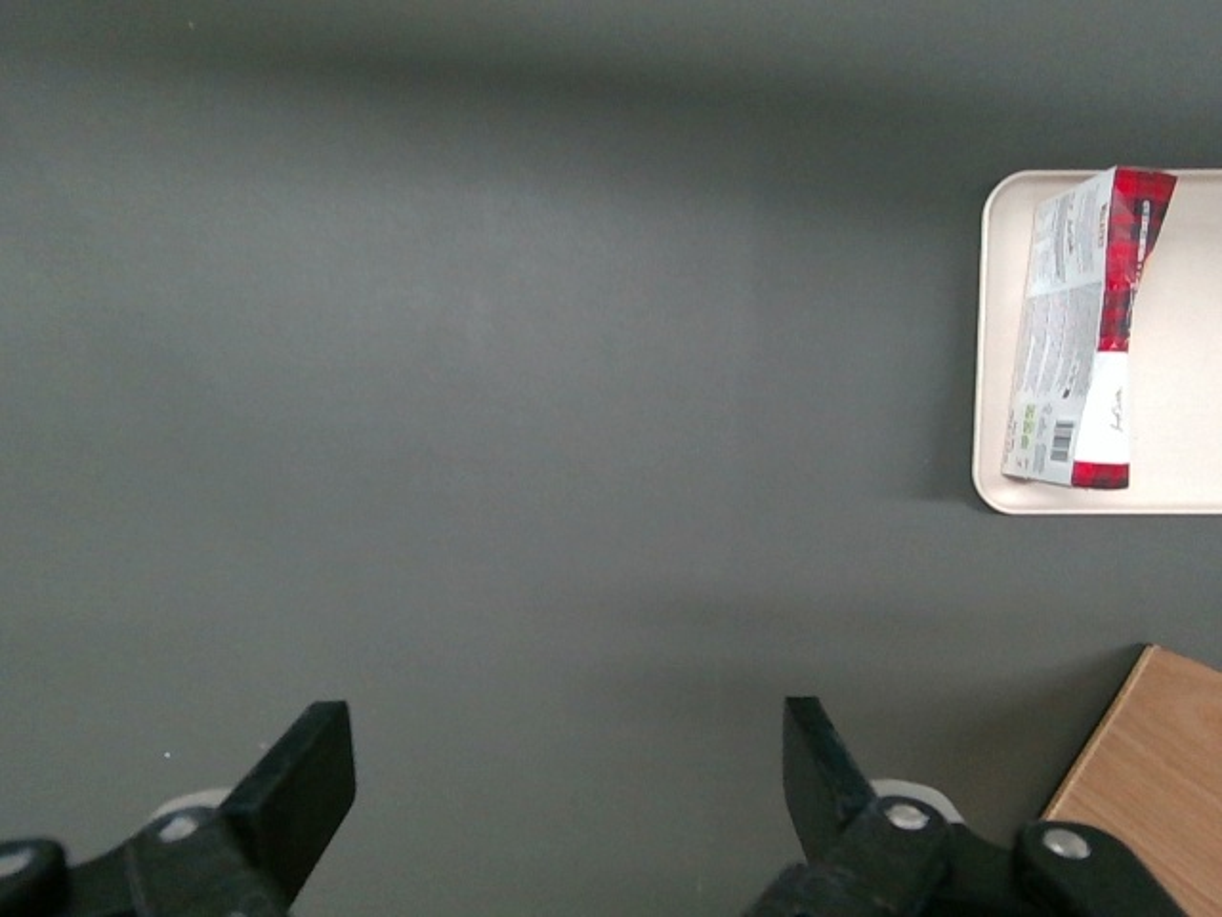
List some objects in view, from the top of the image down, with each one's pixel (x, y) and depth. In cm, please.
1. white tray: [1177, 323], 57.9 cm
2. red and white box: [1068, 425], 50.6 cm

